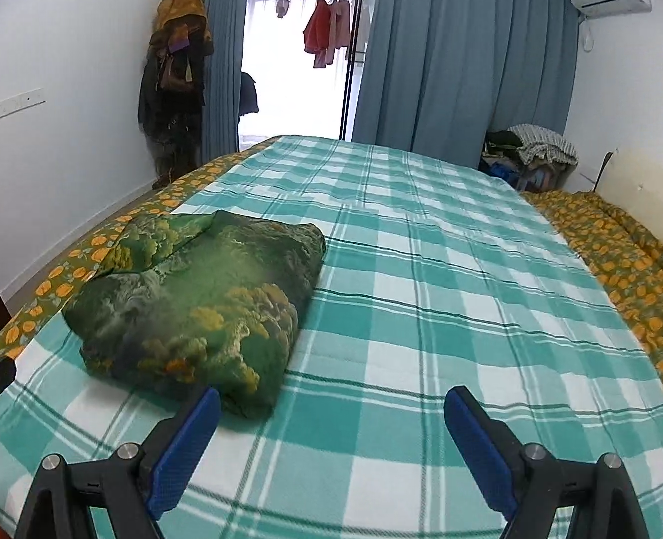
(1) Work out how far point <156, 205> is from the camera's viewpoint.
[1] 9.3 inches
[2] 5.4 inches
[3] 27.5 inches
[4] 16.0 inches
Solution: 3
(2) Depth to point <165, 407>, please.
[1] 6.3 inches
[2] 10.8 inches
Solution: 2
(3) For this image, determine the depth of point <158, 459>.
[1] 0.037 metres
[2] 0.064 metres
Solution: 2
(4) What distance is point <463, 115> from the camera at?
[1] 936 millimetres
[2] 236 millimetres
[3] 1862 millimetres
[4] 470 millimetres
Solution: 3
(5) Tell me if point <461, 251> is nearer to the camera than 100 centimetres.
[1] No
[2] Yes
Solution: 2
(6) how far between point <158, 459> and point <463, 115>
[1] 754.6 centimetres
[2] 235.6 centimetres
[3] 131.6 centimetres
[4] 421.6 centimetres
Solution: 2
